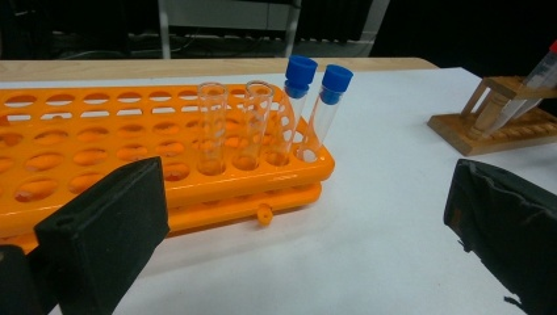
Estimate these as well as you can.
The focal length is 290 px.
[request] How far is it from pixel (290, 268) over to the orange rack at pixel (133, 150), in cm?
[reply] about 12.9cm
[request] Distance of pixel (71, 189) from the lens, in cm?
[reply] about 15.2cm
[request] Figure out whether pixel (314, 51) or pixel (290, 268) is nearer the camera.
[reply] pixel (290, 268)
[request] Camera-to-orange rack at pixel (133, 150) range, in cm?
[reply] about 18.4cm
